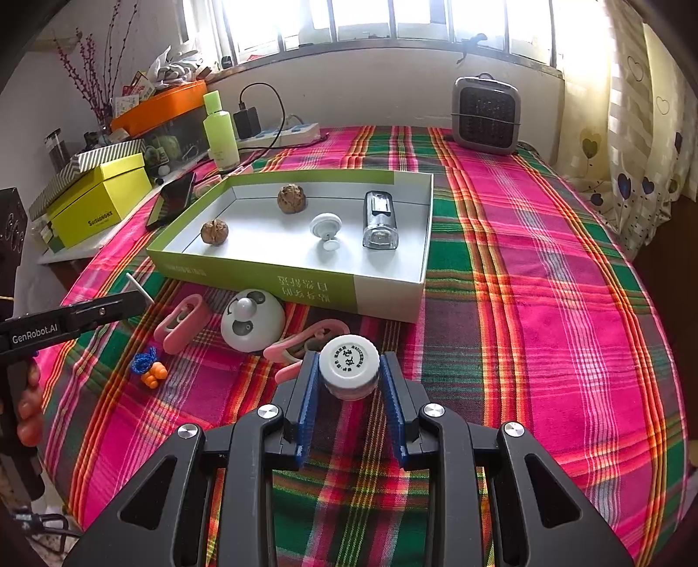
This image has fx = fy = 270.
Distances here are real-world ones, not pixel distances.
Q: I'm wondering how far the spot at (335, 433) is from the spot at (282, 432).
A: Around 2.3 inches.
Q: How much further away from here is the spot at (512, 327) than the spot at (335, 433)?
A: Close to 1.1 inches.
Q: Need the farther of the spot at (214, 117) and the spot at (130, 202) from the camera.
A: the spot at (130, 202)
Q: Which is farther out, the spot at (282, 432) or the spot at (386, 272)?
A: The spot at (386, 272) is the more distant one.
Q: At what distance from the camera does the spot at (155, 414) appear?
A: Somewhere near 5.2 inches.
